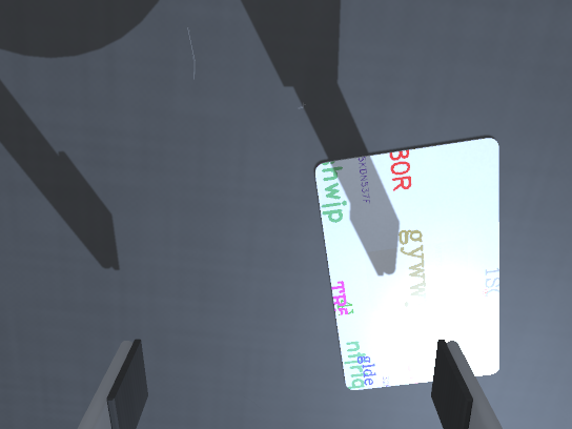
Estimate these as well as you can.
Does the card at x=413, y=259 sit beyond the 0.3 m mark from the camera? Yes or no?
no

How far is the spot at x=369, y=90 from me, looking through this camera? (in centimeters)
Its depth is about 13.9 cm.

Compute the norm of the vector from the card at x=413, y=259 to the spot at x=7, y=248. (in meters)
My estimate is 0.131 m.

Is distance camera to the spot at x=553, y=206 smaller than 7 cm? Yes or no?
no

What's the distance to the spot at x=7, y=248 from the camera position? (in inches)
That's 6.3 in.

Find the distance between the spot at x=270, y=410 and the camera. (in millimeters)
It's roughly 184 mm from the lens.

